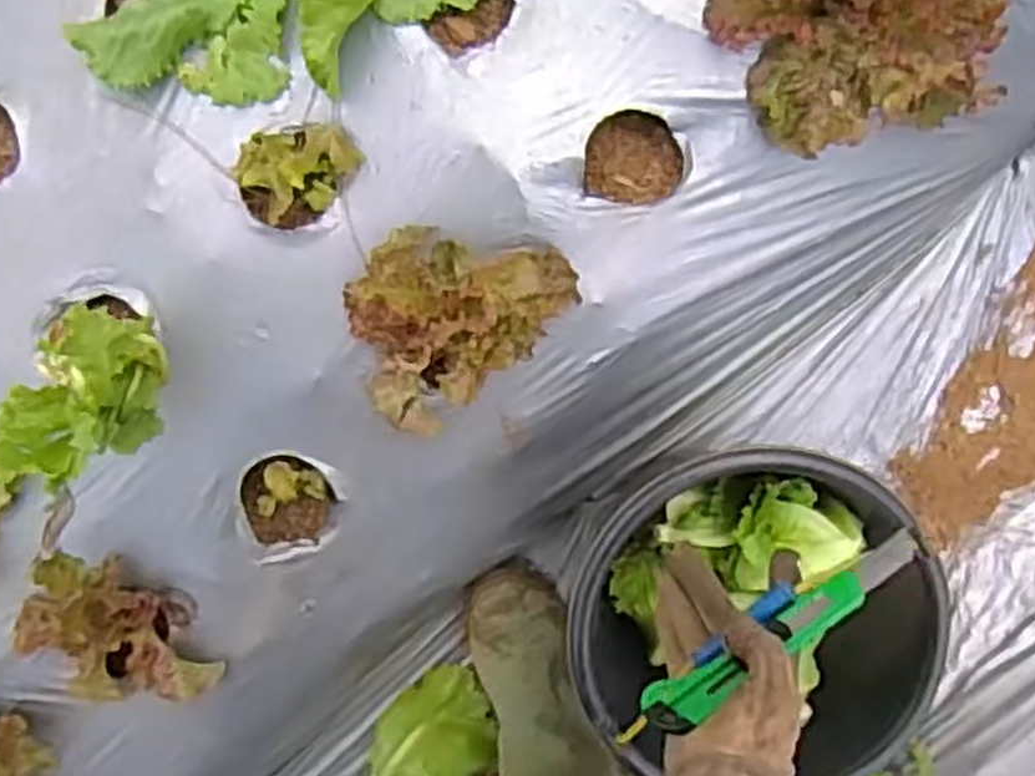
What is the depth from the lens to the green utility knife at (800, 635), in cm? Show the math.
Opposite edges: (620, 735), (916, 540)
True size across the view ≈ 20.5 cm
Apparent size = √((916 - 620)² + (735 - 540)²) = 354 px
Focal length ≈ 980 px
Depth = focal length × true size / apparent size = 980 × 20.5 / 354 = 56.8 cm
